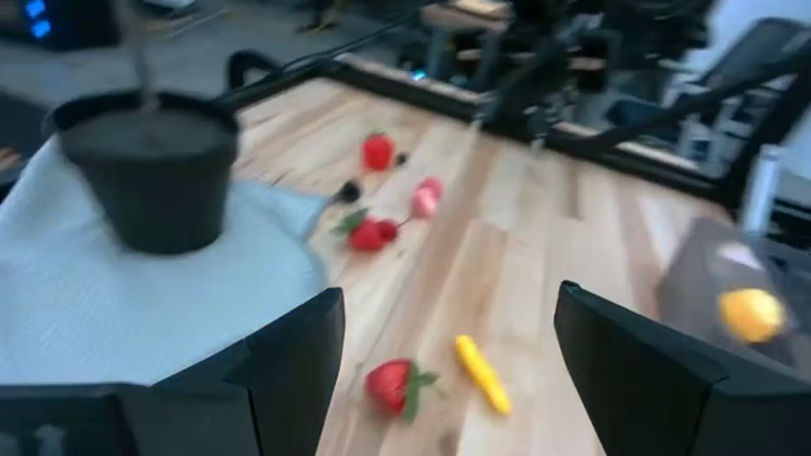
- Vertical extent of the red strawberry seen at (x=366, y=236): 27 mm
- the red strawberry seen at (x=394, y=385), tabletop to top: 29 mm
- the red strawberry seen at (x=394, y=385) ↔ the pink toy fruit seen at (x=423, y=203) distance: 229 mm
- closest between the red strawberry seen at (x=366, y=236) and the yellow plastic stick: the yellow plastic stick
